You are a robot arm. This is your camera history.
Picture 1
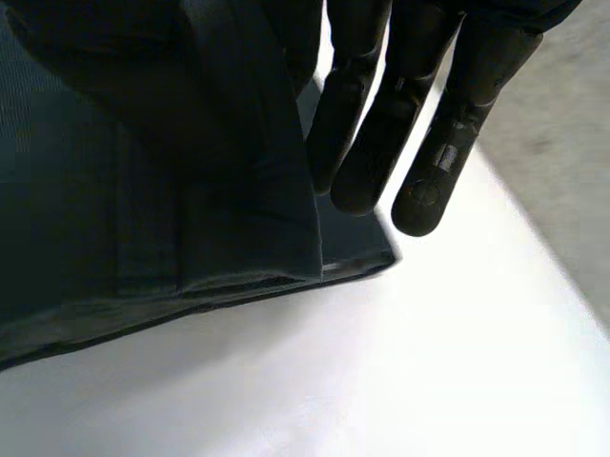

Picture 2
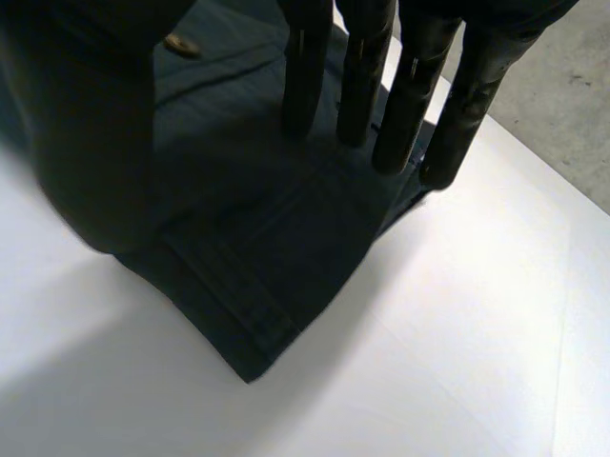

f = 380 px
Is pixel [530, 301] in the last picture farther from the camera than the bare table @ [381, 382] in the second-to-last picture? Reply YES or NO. YES
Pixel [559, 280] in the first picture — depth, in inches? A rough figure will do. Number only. 21
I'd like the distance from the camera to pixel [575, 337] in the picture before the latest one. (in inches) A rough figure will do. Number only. 19
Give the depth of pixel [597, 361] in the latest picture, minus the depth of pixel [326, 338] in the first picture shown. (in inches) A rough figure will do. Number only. 4
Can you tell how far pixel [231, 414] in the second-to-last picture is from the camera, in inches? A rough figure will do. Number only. 7
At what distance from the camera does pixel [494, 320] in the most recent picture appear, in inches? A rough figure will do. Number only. 12
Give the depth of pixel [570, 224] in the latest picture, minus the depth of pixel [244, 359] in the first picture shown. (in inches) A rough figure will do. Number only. 10
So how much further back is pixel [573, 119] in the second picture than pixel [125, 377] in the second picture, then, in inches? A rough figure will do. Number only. 14
